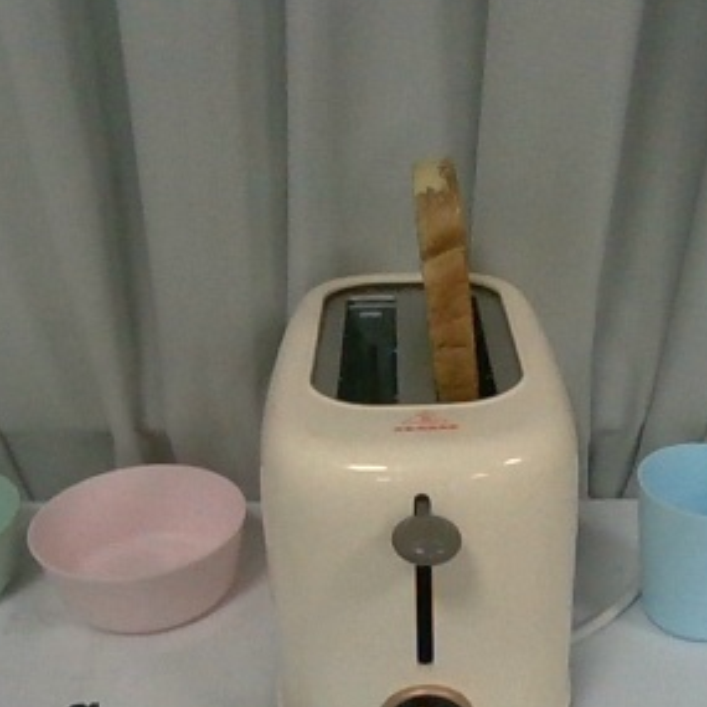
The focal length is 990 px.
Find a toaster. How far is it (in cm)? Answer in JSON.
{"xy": [422, 514], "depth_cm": 34.6}
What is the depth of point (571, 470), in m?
0.373
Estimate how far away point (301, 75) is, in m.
0.448
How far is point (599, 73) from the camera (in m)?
0.450
